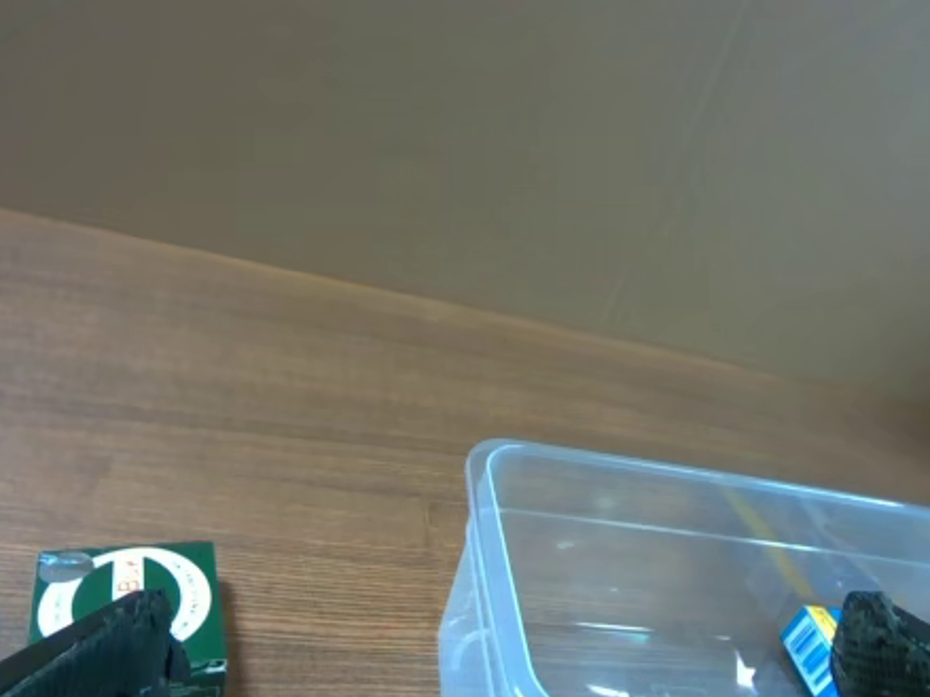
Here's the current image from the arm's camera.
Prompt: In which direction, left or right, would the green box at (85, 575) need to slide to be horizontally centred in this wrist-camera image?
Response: right

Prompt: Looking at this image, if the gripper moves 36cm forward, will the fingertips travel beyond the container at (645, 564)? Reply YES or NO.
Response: YES

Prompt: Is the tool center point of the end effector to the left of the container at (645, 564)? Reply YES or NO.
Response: YES

